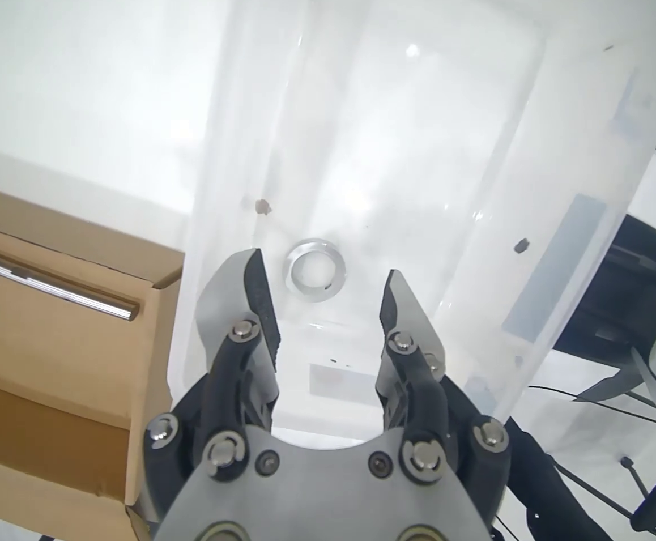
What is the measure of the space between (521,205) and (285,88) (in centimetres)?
20.4

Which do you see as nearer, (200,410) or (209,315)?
(200,410)

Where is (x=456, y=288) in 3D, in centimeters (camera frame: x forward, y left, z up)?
(24.3, -11.1, -1.6)

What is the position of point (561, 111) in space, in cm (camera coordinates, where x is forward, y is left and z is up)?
(20.8, -18.0, 12.2)

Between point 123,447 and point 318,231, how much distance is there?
0.908 feet

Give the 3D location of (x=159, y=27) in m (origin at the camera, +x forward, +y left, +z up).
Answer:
(0.159, 0.110, 0.160)

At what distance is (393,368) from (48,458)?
30.8 cm

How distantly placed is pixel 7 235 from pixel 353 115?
0.278m

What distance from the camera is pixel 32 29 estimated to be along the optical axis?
0.145m

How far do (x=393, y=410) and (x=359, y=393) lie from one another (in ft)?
0.659

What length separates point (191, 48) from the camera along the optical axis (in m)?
0.165

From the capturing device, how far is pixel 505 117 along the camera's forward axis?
0.671 feet

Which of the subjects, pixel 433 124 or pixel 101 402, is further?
pixel 101 402

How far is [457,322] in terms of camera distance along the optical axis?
25.2 cm

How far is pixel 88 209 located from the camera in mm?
188

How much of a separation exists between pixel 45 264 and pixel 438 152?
317mm

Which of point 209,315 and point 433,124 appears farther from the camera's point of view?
point 433,124

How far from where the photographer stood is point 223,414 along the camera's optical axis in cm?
6.6

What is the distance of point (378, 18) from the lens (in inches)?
6.85

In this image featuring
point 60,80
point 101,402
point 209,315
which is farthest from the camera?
point 101,402

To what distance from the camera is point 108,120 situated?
17.1 cm

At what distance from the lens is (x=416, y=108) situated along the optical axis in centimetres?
19.6

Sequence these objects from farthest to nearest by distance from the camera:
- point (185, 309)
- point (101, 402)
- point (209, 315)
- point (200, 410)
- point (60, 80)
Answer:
point (101, 402) > point (60, 80) > point (185, 309) > point (209, 315) > point (200, 410)
